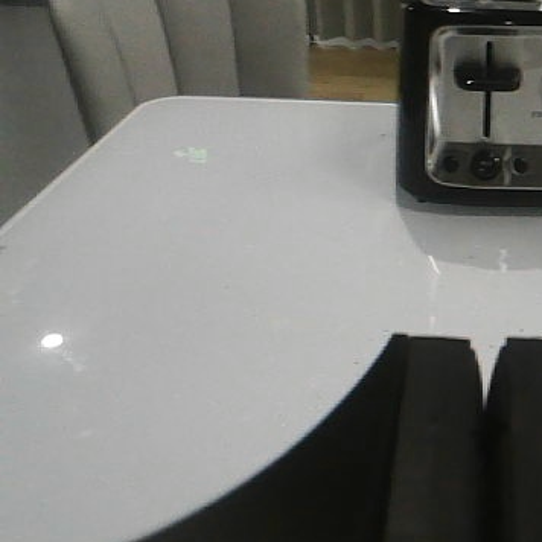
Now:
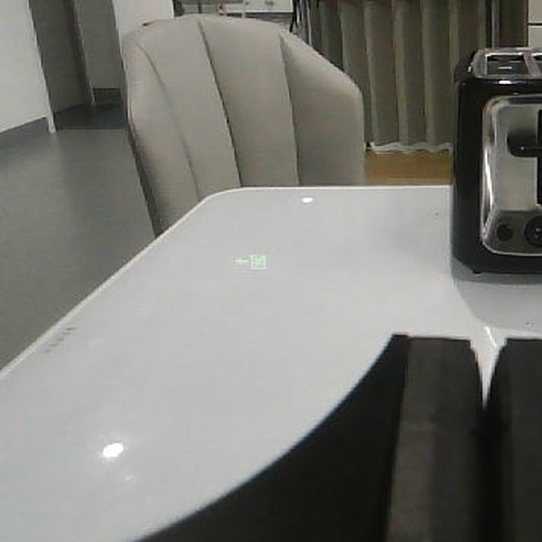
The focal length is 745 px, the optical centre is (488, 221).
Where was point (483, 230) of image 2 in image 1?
[428, 161]
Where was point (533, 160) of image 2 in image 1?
[480, 93]
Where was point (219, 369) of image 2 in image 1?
[159, 298]
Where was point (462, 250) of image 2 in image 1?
[407, 178]
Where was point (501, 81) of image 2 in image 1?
[450, 9]
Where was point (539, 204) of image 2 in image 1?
[486, 137]
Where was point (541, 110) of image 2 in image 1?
[489, 42]
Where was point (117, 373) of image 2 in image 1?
[52, 300]
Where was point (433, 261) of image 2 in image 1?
[377, 187]
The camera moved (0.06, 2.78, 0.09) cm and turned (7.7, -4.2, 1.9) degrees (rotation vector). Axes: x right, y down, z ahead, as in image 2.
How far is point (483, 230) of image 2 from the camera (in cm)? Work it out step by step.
Same point in image 1: (428, 161)
Lens distortion: small
Without the rotation = (428, 161) rotated by (-7.7, 4.2, -1.9) degrees = (483, 262)
Parallax in y = 262 - 230 = 32 px
Pixels from centre = 262 - 221 = 41 px
Depth = (focal length * move down - pixels from centre * move ahead) / parallax = (745 * 2.78 - 41 * 0.09) / 32 = (2071.1 - 3.69) / 32 = 2067.41 / 32 = 64.6 cm
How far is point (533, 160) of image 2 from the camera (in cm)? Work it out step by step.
Same point in image 1: (480, 93)
Lens distortion: small
Without the rotation = (480, 93) rotated by (-7.7, 4.2, -1.9) degrees = (532, 194)
Parallax in y = 194 - 160 = 34 px
Pixels from centre = 194 - 221 = -27 px
Depth = (focal length * move down - pixels from centre * move ahead) / parallax = (745 * 2.78 - (-27) * 0.09) / 34 = (2071.1 - (-2.43)) / 34 = 2073.53 / 34 = 61.0 cm
